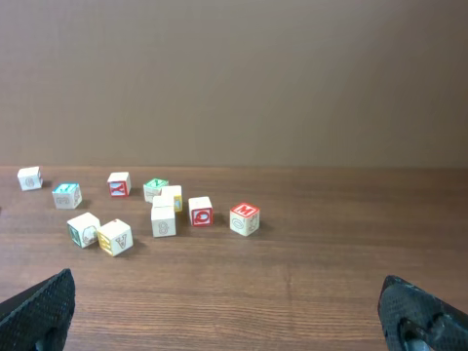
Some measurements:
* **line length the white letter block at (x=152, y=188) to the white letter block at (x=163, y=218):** 9cm.
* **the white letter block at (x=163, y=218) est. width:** 3cm.
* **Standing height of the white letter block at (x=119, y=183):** 3cm.
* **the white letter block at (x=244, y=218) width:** 4cm.
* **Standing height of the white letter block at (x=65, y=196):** 3cm.
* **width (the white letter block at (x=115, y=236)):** 4cm.
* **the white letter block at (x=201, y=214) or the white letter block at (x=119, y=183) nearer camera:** The white letter block at (x=201, y=214).
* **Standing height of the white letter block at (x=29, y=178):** 3cm.
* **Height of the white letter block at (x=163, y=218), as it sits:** 3cm.
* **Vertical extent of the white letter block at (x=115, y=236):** 3cm.
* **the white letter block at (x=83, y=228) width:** 4cm.
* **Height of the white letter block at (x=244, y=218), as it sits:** 3cm.
